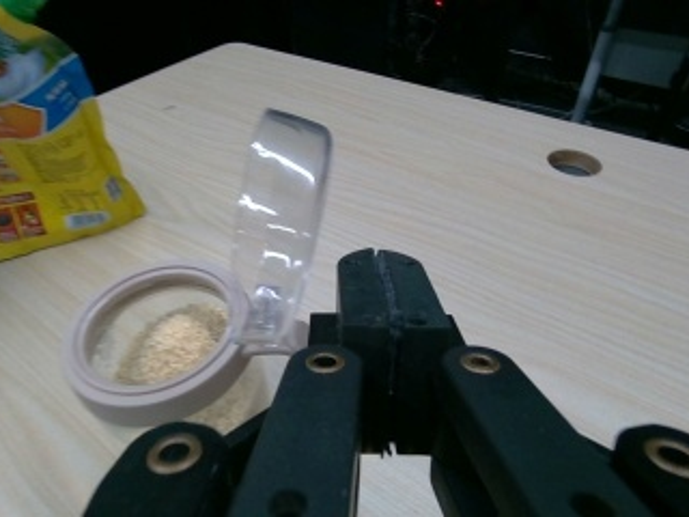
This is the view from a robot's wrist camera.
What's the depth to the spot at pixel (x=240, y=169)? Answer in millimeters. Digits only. 458
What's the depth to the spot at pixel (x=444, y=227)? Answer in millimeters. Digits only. 388
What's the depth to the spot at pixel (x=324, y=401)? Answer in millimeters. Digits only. 64
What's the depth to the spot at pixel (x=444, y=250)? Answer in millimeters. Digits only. 366
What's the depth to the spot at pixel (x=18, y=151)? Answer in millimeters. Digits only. 322
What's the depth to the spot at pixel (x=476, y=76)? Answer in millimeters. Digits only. 1836
